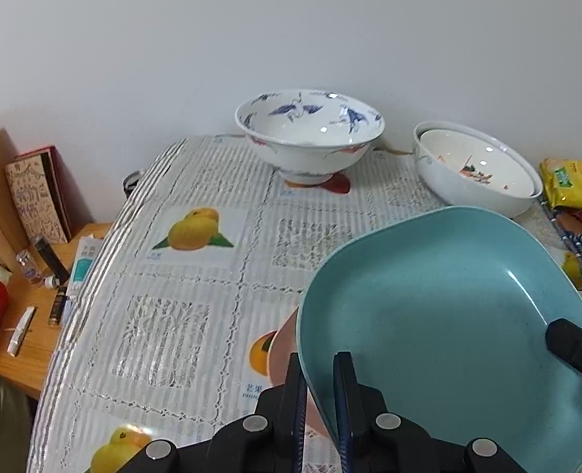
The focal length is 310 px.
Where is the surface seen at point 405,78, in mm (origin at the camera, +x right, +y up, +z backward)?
(162, 243, -404)

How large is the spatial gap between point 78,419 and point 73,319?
0.101 metres

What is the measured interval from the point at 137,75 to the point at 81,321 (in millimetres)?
386

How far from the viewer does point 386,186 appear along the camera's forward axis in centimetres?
39.2

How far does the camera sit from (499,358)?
0.388 feet

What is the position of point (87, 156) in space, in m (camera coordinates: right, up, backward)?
(-0.403, 0.172, -0.512)

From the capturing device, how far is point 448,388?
116 millimetres

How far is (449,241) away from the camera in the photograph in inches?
5.98

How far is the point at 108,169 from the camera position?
53.4cm

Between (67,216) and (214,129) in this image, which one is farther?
(67,216)

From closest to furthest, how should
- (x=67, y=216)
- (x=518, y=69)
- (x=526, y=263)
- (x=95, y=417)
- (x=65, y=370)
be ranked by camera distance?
1. (x=526, y=263)
2. (x=95, y=417)
3. (x=65, y=370)
4. (x=518, y=69)
5. (x=67, y=216)

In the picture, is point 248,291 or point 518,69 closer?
point 248,291

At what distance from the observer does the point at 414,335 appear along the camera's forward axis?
13.2cm

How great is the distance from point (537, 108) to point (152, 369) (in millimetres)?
646

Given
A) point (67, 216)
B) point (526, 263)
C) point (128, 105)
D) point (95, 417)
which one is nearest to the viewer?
point (526, 263)

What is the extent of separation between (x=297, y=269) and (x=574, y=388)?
0.788 feet

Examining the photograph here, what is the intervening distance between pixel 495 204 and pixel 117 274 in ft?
1.370

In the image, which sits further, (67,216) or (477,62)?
(67,216)

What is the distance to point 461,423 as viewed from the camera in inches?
4.11

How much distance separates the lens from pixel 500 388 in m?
0.110

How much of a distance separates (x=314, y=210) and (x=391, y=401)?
25.8cm

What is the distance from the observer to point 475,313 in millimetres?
134

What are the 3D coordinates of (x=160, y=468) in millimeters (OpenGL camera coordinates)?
(-33, -52, -54)
